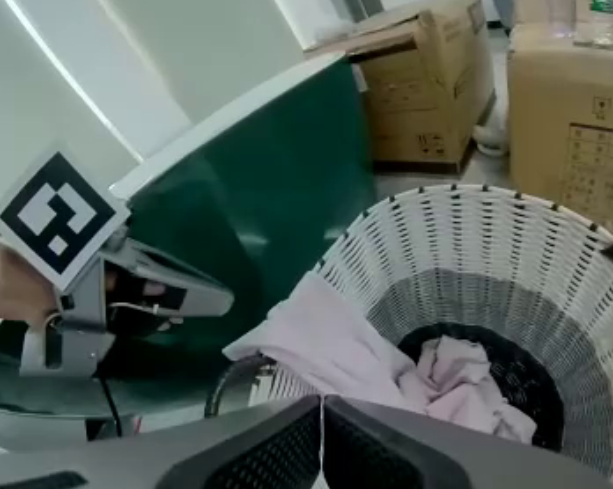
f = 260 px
Q1. What's the depth of the spot at (x=522, y=72) in this frame?
A1. about 38.1 cm

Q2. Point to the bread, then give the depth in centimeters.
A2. I don't see any bread in this image.

Q3. Which of the two, the spot at (x=208, y=294) or the spot at (x=553, y=349), is further from the camera?
A3. the spot at (x=553, y=349)

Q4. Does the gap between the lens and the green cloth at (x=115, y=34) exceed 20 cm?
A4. This photo doesn't show any green cloth.

Q5. Give a pixel on a pink cloth, and its distance along the optical axis in centimeters.
A5. (x=476, y=380), 37.8 cm

